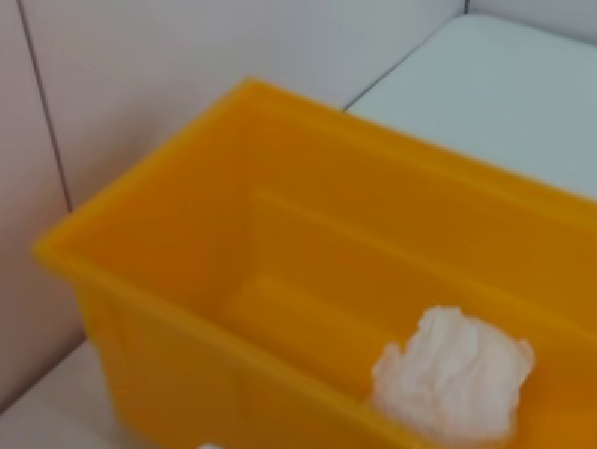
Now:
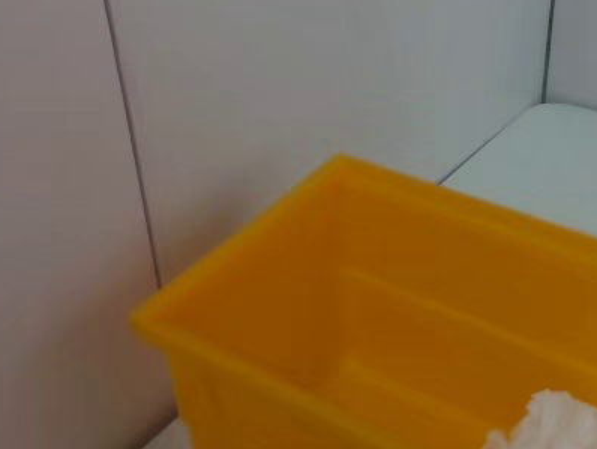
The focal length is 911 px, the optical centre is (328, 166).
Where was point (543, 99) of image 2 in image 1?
[466, 9]
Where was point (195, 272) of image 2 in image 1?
[99, 201]
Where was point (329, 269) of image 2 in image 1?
[238, 191]
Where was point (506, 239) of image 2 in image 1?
[403, 166]
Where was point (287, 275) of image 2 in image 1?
[195, 199]
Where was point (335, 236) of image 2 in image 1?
[244, 159]
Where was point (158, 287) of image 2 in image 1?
[68, 211]
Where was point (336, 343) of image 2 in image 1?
[248, 259]
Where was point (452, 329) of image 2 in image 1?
[355, 248]
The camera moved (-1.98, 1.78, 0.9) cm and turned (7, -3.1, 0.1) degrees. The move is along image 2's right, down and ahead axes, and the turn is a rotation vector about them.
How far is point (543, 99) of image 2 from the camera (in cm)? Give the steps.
Match in image 1: (466, 9)
Lens distortion: small
Without the rotation = (466, 9) rotated by (-7, 3.1, -0.1) degrees = (515, 121)
Parallax in x = 515 - 543 = -28 px
Pixels from centre = 515 - 328 = 187 px
Depth = (focal length * move right - pixels from centre * move ahead) / parallax = (911 * (-1.98) - 187 * 0.9) / (-28) = (-1803.78 - 168.3) / (-28) = -1972.08 / (-28) = 70.4 cm
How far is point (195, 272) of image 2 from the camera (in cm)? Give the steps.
Match in image 1: (99, 201)
Lens distortion: small
Without the rotation = (99, 201) rotated by (-7, 3.1, -0.1) degrees = (149, 313)
Parallax in x = 149 - 195 = -46 px
Pixels from centre = 149 - 328 = -179 px
Depth = (focal length * move right - pixels from centre * move ahead) / parallax = (911 * (-1.98) - (-179) * 0.9) / (-46) = (-1803.78 - (-161.1)) / (-46) = -1642.68 / (-46) = 35.7 cm
